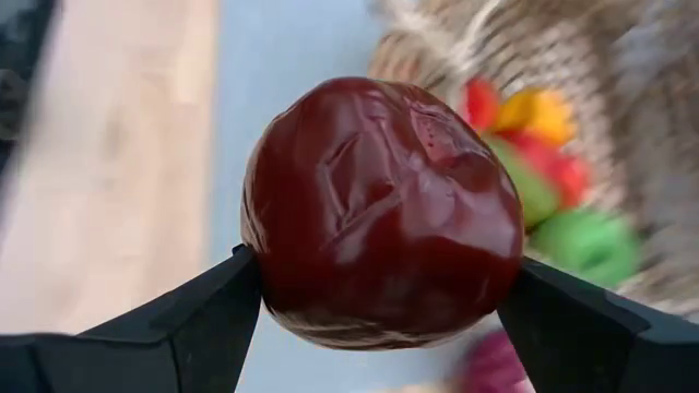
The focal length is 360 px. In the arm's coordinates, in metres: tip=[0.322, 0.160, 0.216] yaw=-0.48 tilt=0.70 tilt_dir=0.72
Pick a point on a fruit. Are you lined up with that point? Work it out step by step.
Fruit: at (267, 272)
Where the gripper would land if it went straight down: (382, 258)
Gap right in the image ~ -0.035 m
Gap up in the image ~ -0.006 m
Image right, in the arm's axes = (cos(yaw), sin(yaw)) = (cos(-0.48), sin(-0.48)) = (0.887, -0.462)
Image up, in the arm's axes = (-sin(yaw), cos(yaw)) = (0.462, 0.887)
Move = gap right * image right + gap up * image up = -0.035 * (0.887, -0.462) + (-0.006) * (0.462, 0.887) = (-0.034, 0.011) m
Goal = tip + move = (0.322, 0.160) + (-0.034, 0.011) = (0.288, 0.171) m
Distance to move = sqrt((-0.034)**2 + 0.011**2) = 0.036 m
Lined up (within 0.02 m)? 0.036 >= 0.02, so no
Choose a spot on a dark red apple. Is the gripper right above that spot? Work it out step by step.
Dark red apple: at (382, 213)
Where the gripper would land if it went straight down: (382, 258)
Gap right in the image ~ -0.013 m
Gap up in the image ~ 0.006 m
Image right, in the arm's axes = (cos(yaw), sin(yaw)) = (cos(-0.48), sin(-0.48)) = (0.887, -0.462)
Image up, in the arm's axes = (-sin(yaw), cos(yaw)) = (0.462, 0.887)
Move = gap right * image right + gap up * image up = -0.013 * (0.887, -0.462) + 0.006 * (0.462, 0.887) = (-0.009, 0.011) m
Goal = tip + move = (0.322, 0.160) + (-0.009, 0.011) = (0.313, 0.171) m
Distance to move = sqrt((-0.009)**2 + 0.011**2) = 0.014 m
Lined up (within 0.02 m)? 0.014 < 0.02, so yes
